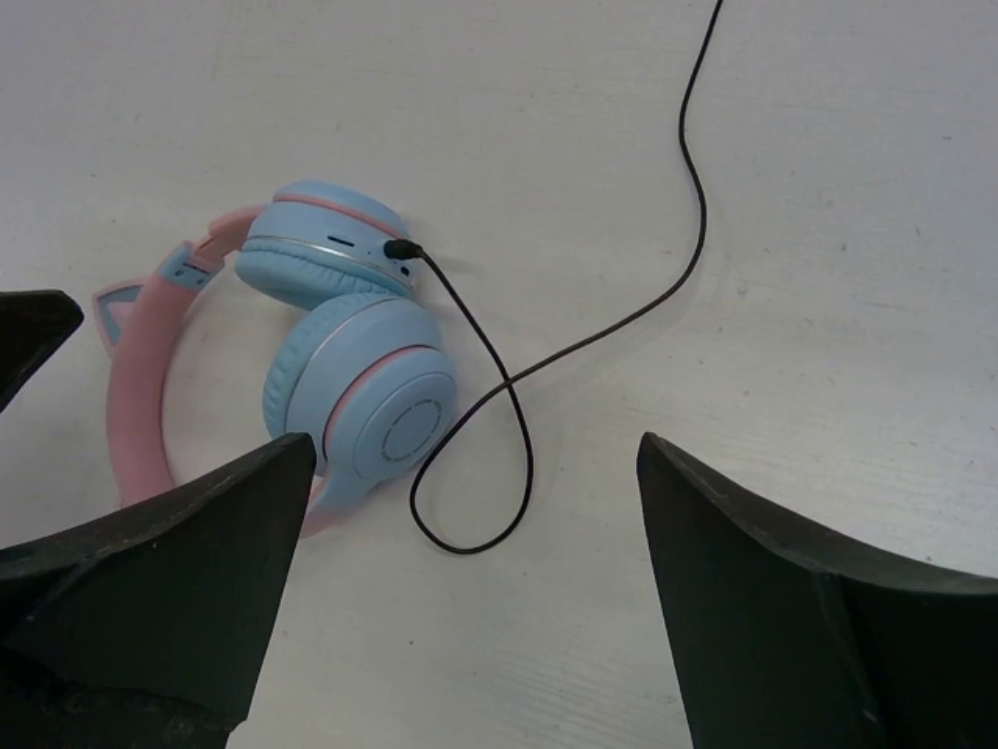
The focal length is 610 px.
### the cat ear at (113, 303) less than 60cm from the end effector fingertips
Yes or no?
yes

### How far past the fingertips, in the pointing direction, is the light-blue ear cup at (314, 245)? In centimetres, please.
12.6

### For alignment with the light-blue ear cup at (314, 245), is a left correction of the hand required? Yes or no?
yes

